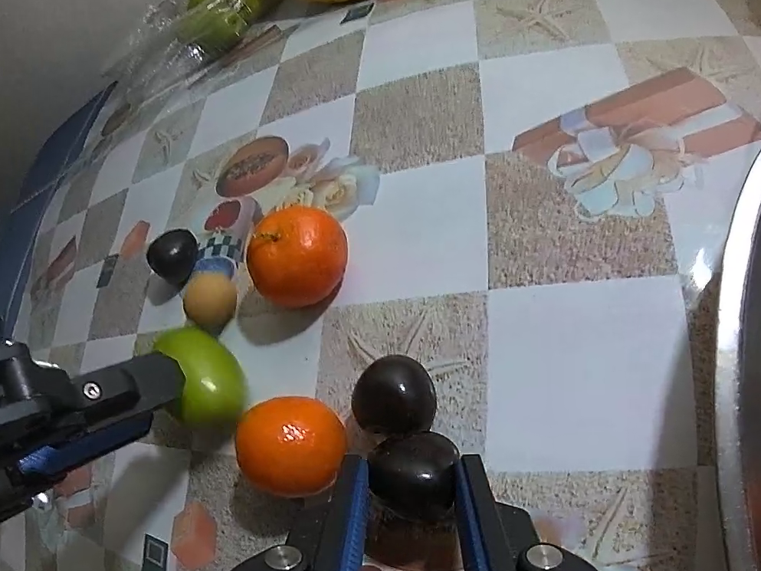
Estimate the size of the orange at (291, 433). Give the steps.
Real size ≈ 3.2 cm
Edges: (291, 396), (291, 496)
Size in pixels = 496 - 396 = 100 px
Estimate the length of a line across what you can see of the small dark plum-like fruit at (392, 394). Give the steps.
Real size ≈ 2.5 cm
Edges: (352, 394), (435, 394)
Size in pixels = 435 - 352 = 83 px
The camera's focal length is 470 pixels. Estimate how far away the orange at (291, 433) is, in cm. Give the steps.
Depth = focal length · real size / size in pixels = 470 · 3.2 / 100 = 15.0 cm
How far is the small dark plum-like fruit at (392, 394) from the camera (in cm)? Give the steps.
Depth = focal length · real size / size in pixels = 470 · 2.5 / 83 = 14.2 cm
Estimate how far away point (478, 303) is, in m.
0.16
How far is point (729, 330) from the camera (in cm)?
9.5
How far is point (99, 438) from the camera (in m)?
0.15
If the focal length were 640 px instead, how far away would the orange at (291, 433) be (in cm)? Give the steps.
Depth = focal length · real size / size in pixels = 640 · 3.2 / 100 = 20.5 cm
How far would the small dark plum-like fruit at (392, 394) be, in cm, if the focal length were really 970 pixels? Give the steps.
Depth = focal length · real size / size in pixels = 970 · 2.5 / 83 = 29.2 cm
